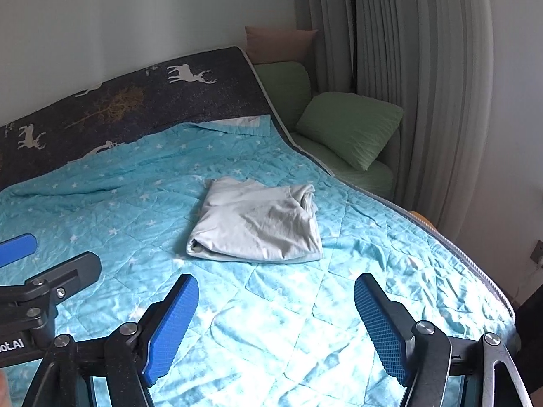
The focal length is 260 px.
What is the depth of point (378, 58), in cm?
91.3
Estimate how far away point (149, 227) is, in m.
0.44
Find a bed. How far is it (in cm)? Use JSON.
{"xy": [275, 353], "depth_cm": 23.7}
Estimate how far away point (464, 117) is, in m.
0.68
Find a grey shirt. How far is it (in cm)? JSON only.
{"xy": [257, 219], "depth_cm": 42.2}
